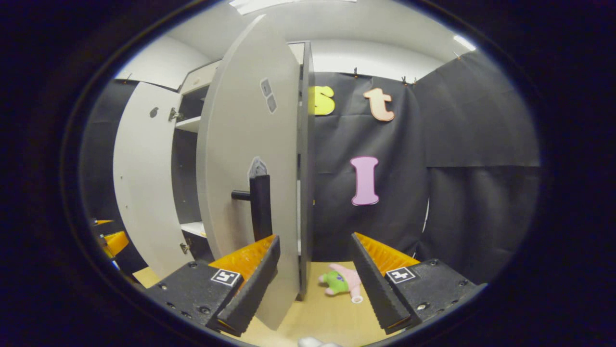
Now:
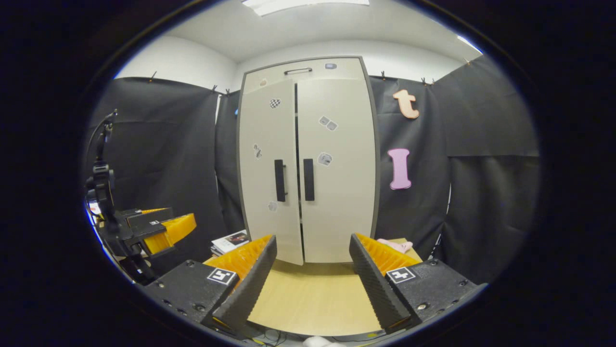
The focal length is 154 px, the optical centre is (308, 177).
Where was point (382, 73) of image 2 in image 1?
[354, 70]
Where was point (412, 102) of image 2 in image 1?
[386, 102]
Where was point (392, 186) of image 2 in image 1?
[355, 201]
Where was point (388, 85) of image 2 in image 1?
[359, 83]
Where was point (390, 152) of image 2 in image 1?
[353, 161]
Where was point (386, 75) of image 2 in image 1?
[359, 72]
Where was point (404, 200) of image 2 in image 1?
[368, 218]
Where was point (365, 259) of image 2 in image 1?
on the gripper
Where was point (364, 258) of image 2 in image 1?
on the gripper
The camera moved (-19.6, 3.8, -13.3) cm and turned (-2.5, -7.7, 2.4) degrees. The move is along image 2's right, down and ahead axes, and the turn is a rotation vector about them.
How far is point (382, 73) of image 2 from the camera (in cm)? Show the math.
In image 1: (354, 70)
Lens distortion: too large to triangulate
Depth ~ 84.0 cm
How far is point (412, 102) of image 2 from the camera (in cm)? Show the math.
In image 1: (386, 102)
Lens distortion: too large to triangulate
Depth ~ 82.1 cm
